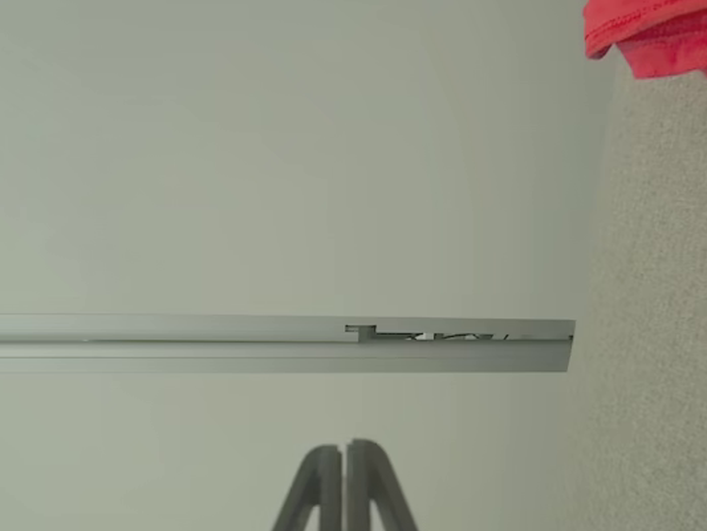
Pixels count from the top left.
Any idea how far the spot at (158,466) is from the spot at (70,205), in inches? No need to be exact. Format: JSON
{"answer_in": 13}

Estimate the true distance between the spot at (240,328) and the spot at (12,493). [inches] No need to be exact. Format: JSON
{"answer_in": 14}

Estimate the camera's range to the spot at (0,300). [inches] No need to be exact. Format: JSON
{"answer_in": 28}

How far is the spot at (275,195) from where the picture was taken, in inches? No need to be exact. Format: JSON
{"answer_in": 28}

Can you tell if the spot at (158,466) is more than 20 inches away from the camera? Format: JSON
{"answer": true}

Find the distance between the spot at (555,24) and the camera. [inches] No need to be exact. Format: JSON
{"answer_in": 27}

